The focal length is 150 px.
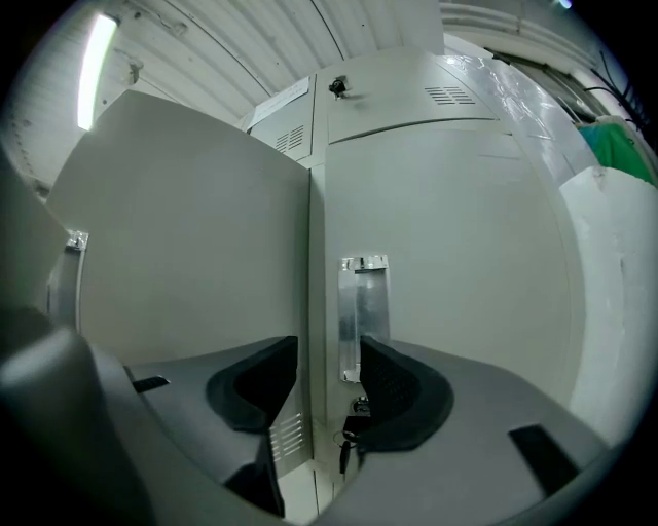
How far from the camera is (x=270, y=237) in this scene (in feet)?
0.494

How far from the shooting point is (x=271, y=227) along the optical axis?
0.153 metres

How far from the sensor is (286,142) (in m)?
0.250

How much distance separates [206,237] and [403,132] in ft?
0.811

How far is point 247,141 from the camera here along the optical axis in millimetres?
137

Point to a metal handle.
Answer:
(362,307)

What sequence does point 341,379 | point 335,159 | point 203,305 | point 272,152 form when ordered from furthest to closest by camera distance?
point 335,159 > point 272,152 > point 341,379 > point 203,305

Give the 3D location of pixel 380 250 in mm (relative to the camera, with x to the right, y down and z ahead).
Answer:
(47, -8, 130)

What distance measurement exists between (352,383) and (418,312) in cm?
8.9

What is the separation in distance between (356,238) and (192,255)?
13.7cm

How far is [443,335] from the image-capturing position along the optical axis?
0.375ft

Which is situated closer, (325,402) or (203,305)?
(203,305)

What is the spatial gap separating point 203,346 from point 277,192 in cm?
16.4

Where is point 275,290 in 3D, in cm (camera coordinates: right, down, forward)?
(-5.0, 3.0, 14.4)

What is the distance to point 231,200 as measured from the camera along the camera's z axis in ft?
0.405

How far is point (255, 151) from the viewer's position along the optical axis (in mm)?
145

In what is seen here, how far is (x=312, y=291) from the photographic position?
16.9cm

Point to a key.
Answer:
(349,426)

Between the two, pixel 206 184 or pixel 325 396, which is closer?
pixel 206 184
